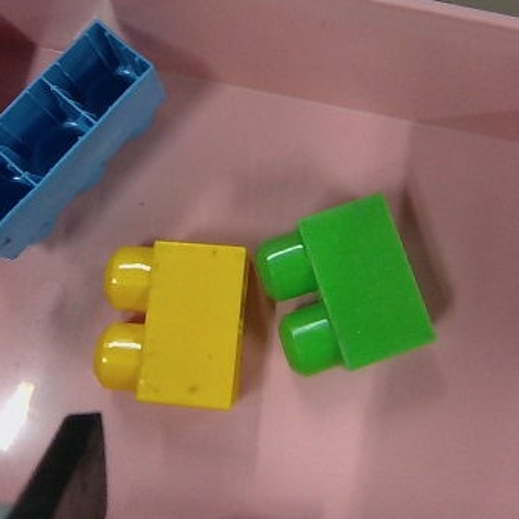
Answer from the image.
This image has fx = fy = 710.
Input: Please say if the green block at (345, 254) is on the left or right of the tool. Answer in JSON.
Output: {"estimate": "right"}
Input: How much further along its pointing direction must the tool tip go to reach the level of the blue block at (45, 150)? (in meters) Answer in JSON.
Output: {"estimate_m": 0.148}
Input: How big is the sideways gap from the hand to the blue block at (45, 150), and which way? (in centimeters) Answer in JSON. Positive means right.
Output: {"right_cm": -10.5}
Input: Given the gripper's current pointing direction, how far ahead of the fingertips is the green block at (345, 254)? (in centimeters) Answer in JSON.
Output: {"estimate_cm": 12.9}
